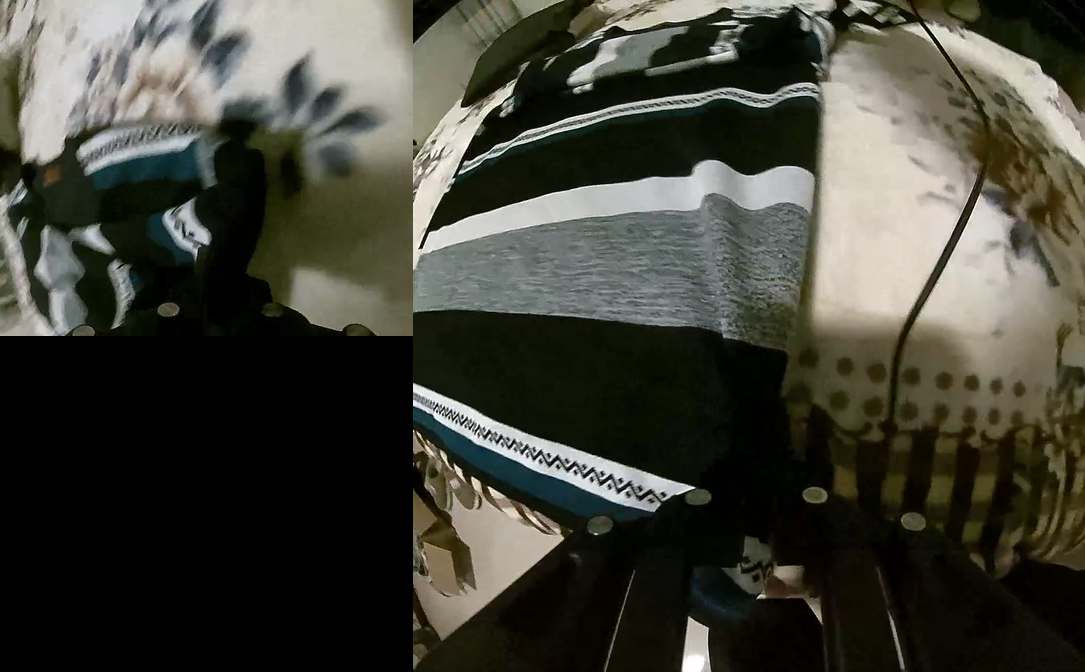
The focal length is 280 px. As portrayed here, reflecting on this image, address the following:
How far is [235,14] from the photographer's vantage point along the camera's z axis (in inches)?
4.84

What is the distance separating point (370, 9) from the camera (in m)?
0.08

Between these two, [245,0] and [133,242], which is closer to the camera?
[245,0]

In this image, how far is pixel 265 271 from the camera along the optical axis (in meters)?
0.13

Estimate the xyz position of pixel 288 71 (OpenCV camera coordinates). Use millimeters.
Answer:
(35, -42, 110)

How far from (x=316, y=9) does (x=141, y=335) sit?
13.5 cm

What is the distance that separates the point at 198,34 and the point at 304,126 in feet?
0.26

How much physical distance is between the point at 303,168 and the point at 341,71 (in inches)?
1.72

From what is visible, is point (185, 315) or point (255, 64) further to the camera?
point (255, 64)

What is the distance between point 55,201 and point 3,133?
10.18 inches

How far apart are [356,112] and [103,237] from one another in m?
0.20

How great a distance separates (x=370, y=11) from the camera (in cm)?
8.2

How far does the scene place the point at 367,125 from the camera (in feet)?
0.30

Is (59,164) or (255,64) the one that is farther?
(59,164)

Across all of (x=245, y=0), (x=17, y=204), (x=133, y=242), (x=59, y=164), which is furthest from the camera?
(x=17, y=204)

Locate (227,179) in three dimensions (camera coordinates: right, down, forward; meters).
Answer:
(0.010, 0.005, 0.123)

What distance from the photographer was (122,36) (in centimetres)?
18.9

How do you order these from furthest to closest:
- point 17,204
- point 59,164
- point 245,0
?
1. point 17,204
2. point 59,164
3. point 245,0

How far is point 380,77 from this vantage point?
3.34 inches

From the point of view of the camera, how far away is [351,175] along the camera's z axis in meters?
0.10

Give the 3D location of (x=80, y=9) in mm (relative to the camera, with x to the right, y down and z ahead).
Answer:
(-135, -169, 237)

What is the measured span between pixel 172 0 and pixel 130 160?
107mm

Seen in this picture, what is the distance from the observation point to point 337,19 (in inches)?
3.60
